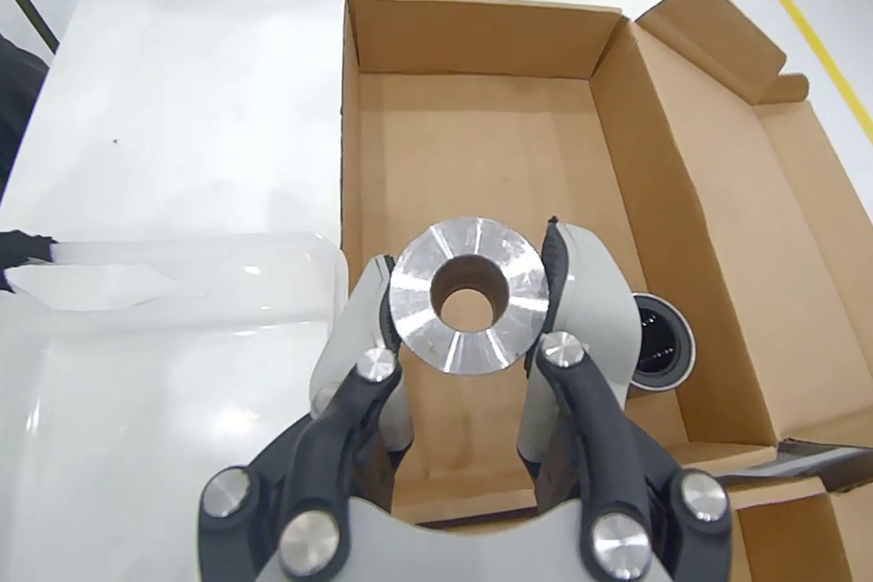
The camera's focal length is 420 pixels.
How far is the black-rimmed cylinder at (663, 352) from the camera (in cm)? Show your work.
Physical span ≈ 4.7 cm
Endpoints: (663, 392), (665, 302)
Span in pixels = √((665 − 663)² + (392 − 302)²) = 90 px
Depth = focal length × physical span ÷ span in pixels = 420 × 4.7 ÷ 90 = 21.9 cm
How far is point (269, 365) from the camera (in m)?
0.247
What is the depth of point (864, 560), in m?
0.191
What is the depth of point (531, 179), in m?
0.324
